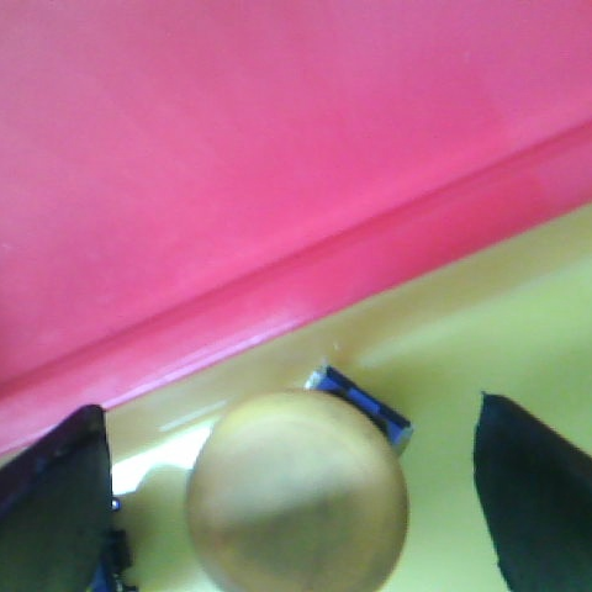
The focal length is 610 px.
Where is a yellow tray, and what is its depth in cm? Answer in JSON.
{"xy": [540, 321], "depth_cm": 17.0}
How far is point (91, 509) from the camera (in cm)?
10.2
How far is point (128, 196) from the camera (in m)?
0.198
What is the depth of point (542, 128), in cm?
17.7
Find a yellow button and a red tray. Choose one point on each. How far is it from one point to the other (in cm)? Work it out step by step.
Yellow button: at (297, 487), depth ~ 10.1 cm
Red tray: at (207, 159), depth ~ 19.5 cm
Offset across the image ~ 7.8 cm
Depth offset = 19.5 - 10.1 = 9.4 cm
Total distance = sqrt(offset across the image**2 + depth offset**2) = sqrt(7.8**2 + 9.4**2) = 12.2 cm
